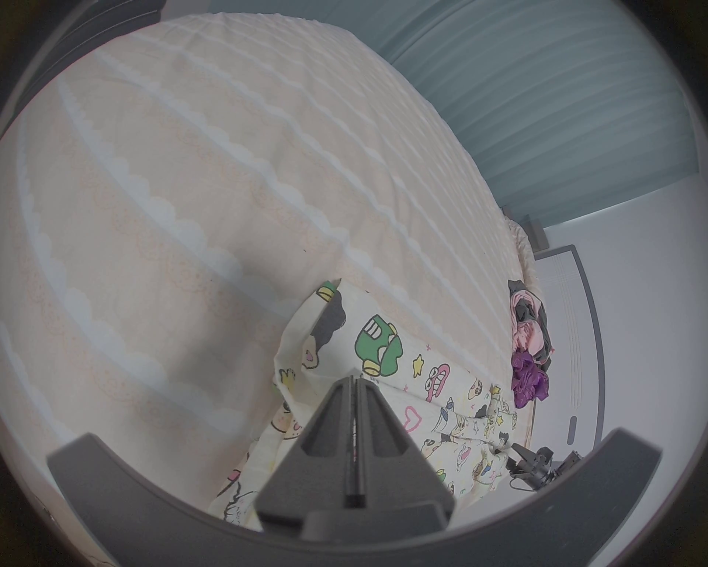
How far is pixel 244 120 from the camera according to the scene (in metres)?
0.129

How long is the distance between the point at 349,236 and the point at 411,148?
0.299 m

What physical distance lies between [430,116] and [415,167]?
1.754ft

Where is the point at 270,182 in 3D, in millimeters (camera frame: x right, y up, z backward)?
(-65, 80, -135)

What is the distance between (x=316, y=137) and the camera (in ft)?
0.581

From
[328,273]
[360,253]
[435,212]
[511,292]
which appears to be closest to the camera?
[328,273]

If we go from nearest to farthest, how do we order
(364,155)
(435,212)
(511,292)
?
1. (364,155)
2. (435,212)
3. (511,292)

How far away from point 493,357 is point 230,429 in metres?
0.468

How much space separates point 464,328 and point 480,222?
411 millimetres

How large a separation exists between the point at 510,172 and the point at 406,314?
1.566 meters

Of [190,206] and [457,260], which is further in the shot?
[457,260]

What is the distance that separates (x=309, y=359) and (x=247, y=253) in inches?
3.08

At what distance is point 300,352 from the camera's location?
107 mm

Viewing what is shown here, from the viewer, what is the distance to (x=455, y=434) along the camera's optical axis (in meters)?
0.179

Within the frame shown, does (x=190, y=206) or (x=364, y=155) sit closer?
(x=190, y=206)

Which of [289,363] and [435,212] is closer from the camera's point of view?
[289,363]

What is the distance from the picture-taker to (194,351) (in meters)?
0.085

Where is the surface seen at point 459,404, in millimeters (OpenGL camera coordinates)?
(151, -170, -220)

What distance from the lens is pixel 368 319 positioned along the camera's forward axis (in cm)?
13.7

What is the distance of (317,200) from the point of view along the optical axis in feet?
0.521

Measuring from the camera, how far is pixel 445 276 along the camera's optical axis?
26.8 cm

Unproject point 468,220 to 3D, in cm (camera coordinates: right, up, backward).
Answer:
(29.1, 15.9, -42.3)

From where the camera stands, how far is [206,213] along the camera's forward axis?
103 mm
